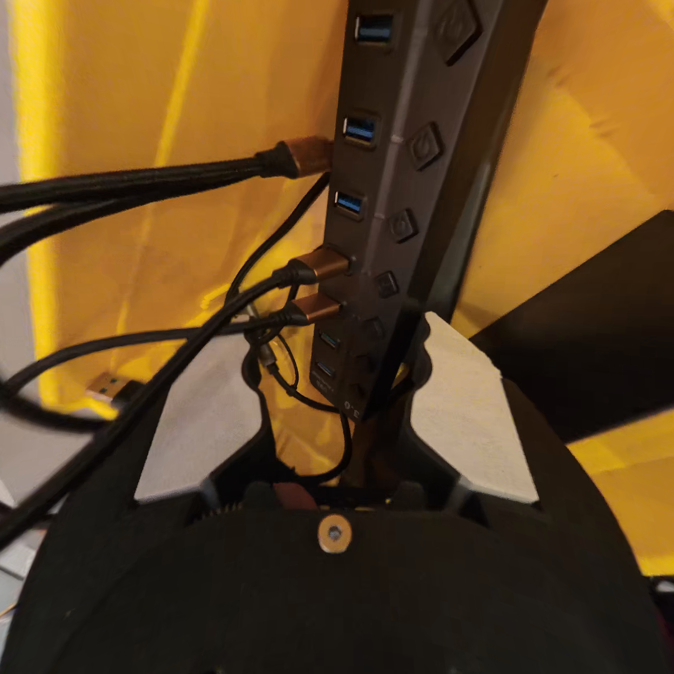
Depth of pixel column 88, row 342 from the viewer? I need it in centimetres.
11.5 cm
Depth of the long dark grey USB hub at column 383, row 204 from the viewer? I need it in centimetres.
9.4 cm
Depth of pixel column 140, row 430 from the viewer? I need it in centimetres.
7.2 cm
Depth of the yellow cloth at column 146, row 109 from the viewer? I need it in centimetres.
7.5 cm
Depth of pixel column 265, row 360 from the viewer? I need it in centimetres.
18.0 cm
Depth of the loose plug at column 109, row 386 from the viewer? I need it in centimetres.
14.2 cm
